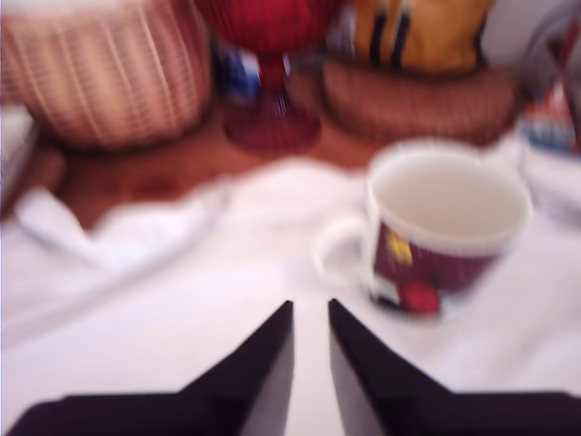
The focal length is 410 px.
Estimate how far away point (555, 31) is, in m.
0.414
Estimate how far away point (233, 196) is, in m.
0.301
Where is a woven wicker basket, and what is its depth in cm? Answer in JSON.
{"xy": [118, 77], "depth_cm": 30.0}
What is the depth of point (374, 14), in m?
0.374
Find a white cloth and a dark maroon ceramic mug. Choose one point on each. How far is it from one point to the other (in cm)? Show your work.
White cloth: at (105, 331), depth ≈ 22.4 cm
Dark maroon ceramic mug: at (447, 211), depth ≈ 25.8 cm
Offset across the image ≈ 20.9 cm
Depth offset = 25.8 - 22.4 = 3.4 cm
Straight-line distance = sqrt(offset across the image^2 + depth offset^2) = sqrt(20.9^2 + 3.4^2) = 21.2 cm
